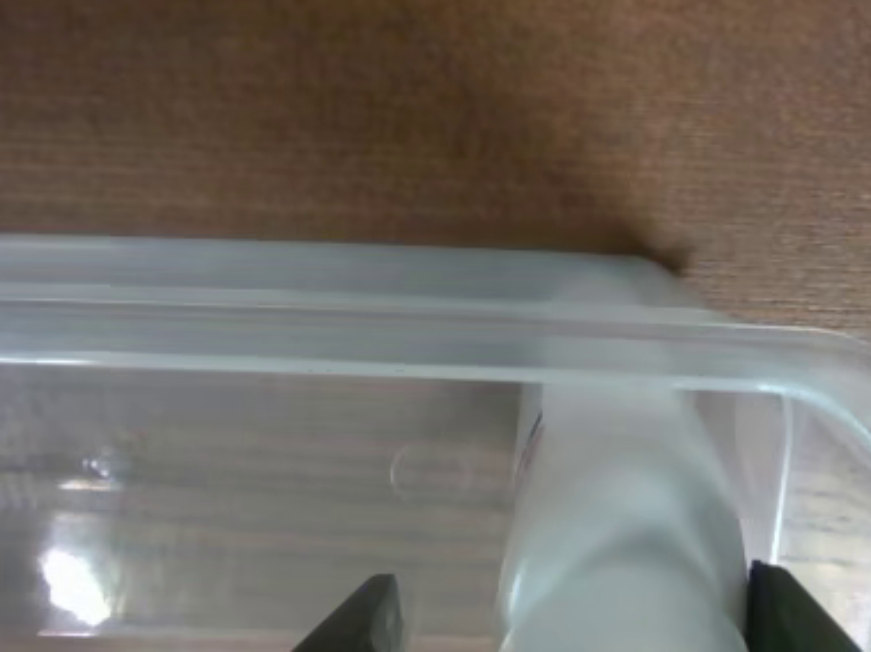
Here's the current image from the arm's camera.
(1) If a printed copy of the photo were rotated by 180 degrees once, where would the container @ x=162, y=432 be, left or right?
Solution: Right.
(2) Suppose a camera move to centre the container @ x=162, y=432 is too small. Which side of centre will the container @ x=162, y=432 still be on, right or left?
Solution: Left.
